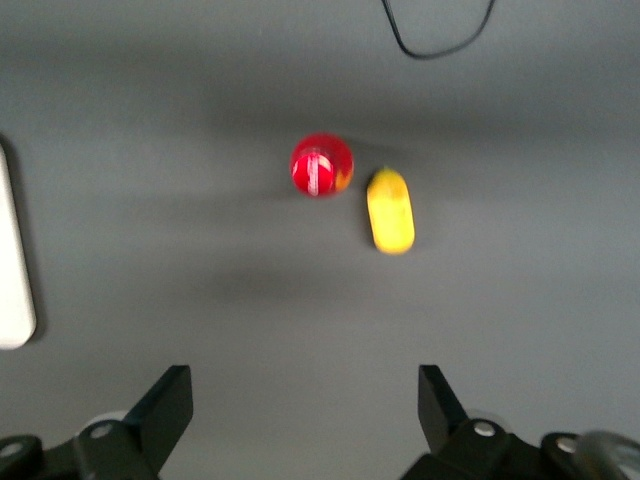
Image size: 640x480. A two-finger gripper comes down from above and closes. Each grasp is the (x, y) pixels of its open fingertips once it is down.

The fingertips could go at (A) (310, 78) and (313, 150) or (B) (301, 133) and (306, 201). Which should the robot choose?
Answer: B

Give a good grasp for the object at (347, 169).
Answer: [[292, 136], [354, 194]]

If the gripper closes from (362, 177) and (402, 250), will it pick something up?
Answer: No

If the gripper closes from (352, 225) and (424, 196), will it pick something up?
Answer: Yes

